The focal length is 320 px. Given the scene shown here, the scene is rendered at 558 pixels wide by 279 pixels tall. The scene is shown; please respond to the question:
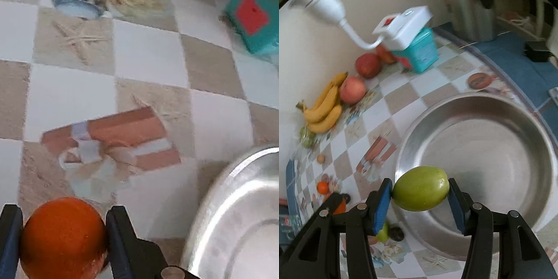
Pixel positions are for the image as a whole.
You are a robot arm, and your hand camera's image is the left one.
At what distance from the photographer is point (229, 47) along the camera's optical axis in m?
0.32

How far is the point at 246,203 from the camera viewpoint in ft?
0.85

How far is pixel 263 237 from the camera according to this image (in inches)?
10.09

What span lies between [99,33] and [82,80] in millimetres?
52

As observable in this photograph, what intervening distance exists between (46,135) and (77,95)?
40 mm

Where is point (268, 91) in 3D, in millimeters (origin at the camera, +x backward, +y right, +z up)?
(-321, 141, 48)

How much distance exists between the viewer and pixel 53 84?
228 millimetres

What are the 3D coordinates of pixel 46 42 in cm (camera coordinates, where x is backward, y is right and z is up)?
(-23.8, -7.2, 7.8)

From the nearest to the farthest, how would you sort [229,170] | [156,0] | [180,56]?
1. [229,170]
2. [180,56]
3. [156,0]

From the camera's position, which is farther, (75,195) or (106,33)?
(106,33)

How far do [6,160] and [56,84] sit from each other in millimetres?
68

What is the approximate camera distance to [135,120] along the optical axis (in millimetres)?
244

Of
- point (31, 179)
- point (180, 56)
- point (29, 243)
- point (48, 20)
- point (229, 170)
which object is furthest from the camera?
point (180, 56)

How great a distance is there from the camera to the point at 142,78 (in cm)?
26.0

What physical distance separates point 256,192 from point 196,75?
4.61 inches

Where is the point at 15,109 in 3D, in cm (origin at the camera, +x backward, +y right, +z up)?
(-21.0, -8.6, 2.1)

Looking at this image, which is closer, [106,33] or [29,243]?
[29,243]

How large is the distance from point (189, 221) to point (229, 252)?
4.6 cm

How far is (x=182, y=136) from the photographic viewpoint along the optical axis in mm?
256

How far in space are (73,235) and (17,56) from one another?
0.17 metres

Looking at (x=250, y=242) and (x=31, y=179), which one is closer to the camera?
(x=31, y=179)

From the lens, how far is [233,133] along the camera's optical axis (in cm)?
27.9

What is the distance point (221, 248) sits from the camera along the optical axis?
0.24 m
